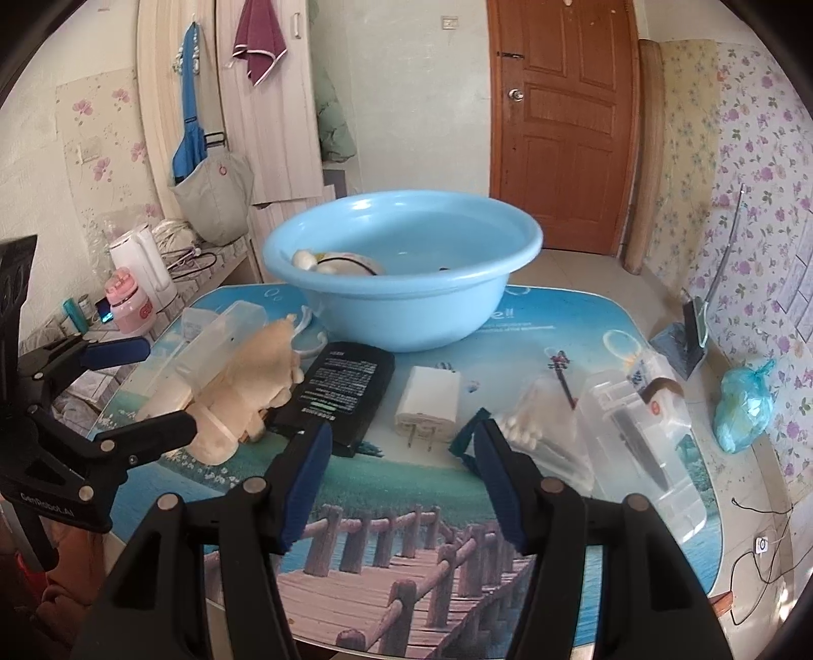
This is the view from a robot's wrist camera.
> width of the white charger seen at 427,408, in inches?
1.4 in
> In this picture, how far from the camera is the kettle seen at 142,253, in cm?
49.3 cm
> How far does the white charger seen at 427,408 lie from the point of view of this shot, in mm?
188 mm
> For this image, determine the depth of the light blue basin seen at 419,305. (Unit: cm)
20.7 cm
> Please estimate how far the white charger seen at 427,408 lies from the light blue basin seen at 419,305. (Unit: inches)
2.7 in
